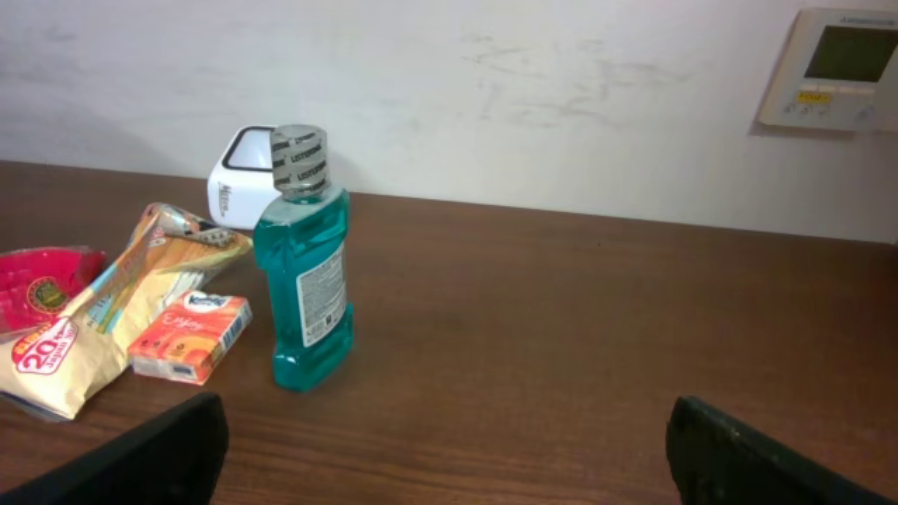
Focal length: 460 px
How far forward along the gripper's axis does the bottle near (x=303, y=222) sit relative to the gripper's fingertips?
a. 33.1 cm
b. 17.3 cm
b.

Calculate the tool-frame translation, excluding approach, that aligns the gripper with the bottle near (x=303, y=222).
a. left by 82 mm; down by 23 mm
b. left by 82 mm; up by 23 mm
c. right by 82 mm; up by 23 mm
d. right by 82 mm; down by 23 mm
a.

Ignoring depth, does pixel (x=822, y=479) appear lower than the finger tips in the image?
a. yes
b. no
a.

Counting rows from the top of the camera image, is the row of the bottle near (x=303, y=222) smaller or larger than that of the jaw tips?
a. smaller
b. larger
a.

